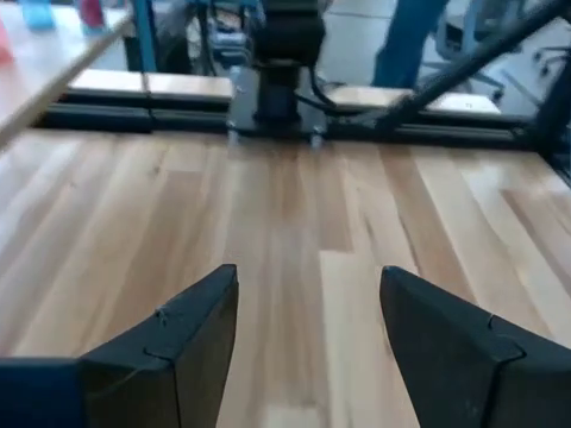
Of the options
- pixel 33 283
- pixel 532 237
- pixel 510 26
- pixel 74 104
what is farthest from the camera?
pixel 74 104

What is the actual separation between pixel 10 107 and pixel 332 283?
0.258m

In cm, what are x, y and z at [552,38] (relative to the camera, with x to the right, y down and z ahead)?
(226.4, -148.8, 326.5)

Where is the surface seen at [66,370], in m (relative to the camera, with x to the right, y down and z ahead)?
(-0.020, 0.014, 0.034)

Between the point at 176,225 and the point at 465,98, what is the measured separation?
51.8 cm

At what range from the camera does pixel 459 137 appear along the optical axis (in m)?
0.501

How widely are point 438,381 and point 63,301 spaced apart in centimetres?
29.8

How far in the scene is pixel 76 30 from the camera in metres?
0.341

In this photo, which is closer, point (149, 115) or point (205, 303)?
point (205, 303)

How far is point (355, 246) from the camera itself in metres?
0.360

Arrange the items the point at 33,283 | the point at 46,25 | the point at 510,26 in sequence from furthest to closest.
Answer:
1. the point at 510,26
2. the point at 46,25
3. the point at 33,283

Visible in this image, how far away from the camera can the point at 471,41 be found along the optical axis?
90.82 inches

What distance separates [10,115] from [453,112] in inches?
20.55

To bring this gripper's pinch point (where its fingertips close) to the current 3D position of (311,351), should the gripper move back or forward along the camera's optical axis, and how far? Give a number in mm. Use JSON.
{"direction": "forward", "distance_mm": 167}

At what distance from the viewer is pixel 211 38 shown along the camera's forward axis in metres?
2.386

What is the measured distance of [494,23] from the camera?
2.289 metres

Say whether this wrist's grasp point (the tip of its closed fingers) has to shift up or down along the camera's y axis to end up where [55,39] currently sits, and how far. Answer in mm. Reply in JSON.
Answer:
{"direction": "up", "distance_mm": 166}

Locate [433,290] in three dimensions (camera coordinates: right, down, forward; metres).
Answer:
(0.034, 0.018, 0.088)

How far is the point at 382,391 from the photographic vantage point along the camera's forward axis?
0.845 feet

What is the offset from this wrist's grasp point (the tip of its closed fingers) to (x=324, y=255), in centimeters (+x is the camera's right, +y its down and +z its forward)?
(2.6, 1.7, 24.0)

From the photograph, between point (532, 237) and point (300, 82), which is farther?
point (300, 82)

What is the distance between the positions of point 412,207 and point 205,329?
37.1 centimetres

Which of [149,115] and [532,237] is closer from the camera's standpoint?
[532,237]

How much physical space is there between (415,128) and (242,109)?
227 mm

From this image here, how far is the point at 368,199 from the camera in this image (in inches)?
16.33

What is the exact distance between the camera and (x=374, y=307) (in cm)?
30.9

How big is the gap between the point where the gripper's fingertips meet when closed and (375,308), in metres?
0.216
